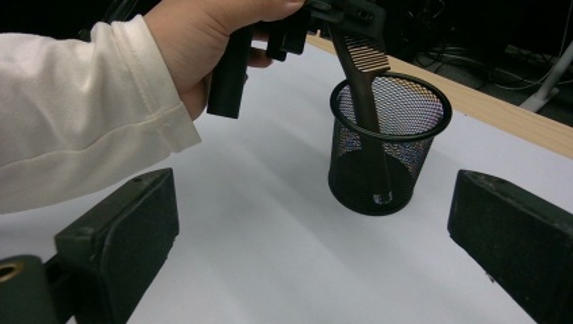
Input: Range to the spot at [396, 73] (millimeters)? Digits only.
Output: 253
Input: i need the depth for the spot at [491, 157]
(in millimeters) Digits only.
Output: 314
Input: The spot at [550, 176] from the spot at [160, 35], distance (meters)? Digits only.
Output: 0.371
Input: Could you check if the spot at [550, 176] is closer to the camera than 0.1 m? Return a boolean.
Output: false
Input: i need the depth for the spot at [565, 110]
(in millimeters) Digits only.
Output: 1364
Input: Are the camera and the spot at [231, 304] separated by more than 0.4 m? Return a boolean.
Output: false
